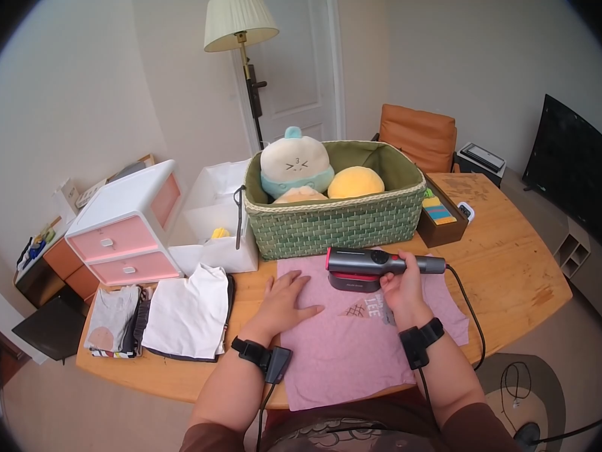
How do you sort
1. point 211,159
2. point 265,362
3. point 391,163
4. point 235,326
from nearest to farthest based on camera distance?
point 265,362 → point 235,326 → point 391,163 → point 211,159

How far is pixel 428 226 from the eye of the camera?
1.645ft

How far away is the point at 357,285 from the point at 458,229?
1.043ft

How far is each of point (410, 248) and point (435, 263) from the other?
134mm

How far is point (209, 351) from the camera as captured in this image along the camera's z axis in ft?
1.214

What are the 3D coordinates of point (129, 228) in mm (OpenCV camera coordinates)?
(-389, 0, 420)

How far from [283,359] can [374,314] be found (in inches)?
7.84

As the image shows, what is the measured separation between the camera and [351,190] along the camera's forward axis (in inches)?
22.95

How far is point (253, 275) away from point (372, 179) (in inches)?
15.46

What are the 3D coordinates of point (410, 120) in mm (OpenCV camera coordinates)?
(675, -665, 1216)

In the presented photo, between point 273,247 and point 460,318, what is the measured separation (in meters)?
0.447

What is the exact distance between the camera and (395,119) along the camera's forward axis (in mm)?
1329

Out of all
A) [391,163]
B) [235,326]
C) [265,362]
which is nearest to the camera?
[265,362]

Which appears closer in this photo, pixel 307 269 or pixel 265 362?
pixel 265 362

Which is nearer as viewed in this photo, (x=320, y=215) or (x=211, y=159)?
(x=320, y=215)

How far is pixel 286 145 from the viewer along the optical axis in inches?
21.37

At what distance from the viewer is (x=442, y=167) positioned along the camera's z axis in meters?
1.421

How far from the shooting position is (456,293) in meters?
0.416

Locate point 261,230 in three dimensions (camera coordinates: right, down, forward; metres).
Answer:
(-0.084, 0.010, 0.485)

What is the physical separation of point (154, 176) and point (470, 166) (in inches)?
71.16

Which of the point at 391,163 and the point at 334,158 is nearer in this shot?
the point at 391,163

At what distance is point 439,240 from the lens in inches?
19.61

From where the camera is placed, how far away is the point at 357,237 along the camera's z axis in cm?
51.3
